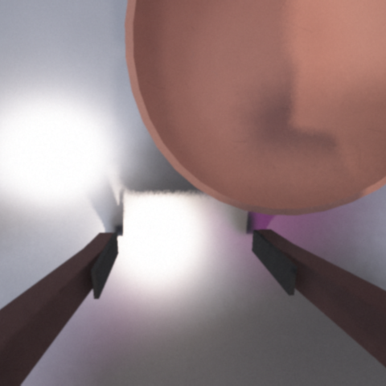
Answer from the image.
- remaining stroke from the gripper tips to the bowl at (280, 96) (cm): 0.7
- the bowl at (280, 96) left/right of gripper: right
